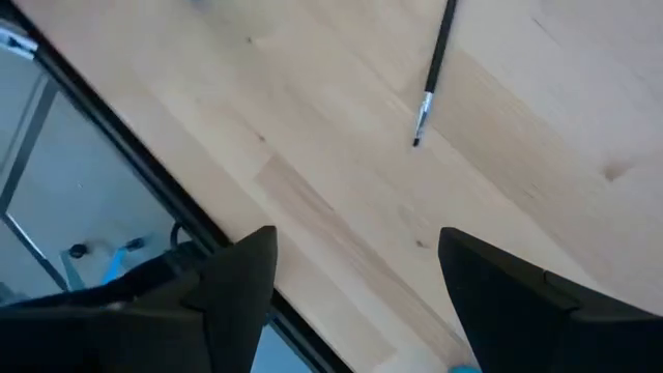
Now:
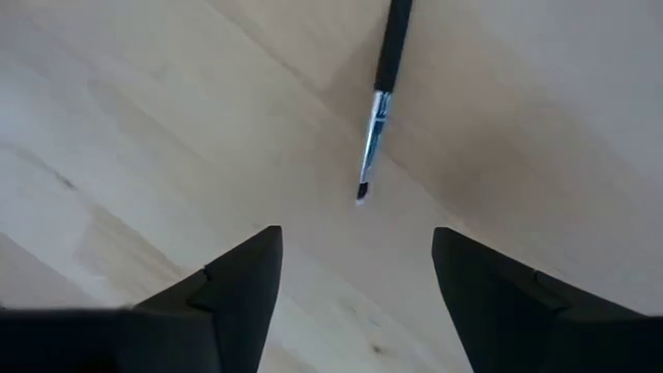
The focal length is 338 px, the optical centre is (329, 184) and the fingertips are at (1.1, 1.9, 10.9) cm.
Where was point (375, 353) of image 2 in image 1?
[418, 245]
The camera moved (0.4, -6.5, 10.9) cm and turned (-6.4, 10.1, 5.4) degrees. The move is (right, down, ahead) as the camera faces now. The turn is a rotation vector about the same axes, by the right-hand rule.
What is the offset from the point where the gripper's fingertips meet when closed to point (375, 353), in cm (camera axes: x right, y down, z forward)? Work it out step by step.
Match in image 1: (418, 245)
Lens distortion: small
Corrected for the turn = (418, 245) rotated by (6.4, -10.1, -5.4) degrees = (359, 200)
Parallax in y = 200 - 353 = -153 px
Pixels from centre = 200 - 184 = 16 px
Depth = (focal length * move down - pixels from centre * move ahead) / parallax = (338 * (-6.5) - 16 * 10.9) / (-153) = (-2197 - 174.4) / (-153) = -2371.4 / (-153) = 15.5 cm
Right of the camera = (x - centre x) * depth / focal length = (375 - 329) * 15.5 / 338 = 2.1 cm
Down from the camera = (y - centre y) * depth / focal length = (353 - 184) * 15.5 / 338 = 7.8 cm
From the fingertips = (right, down, depth) - fingertips = (2.1, 7.8, 15.5) - (1.1, 1.9, 10.9) = (1.0, 5.9, 4.6) cm
Between the fingers? no
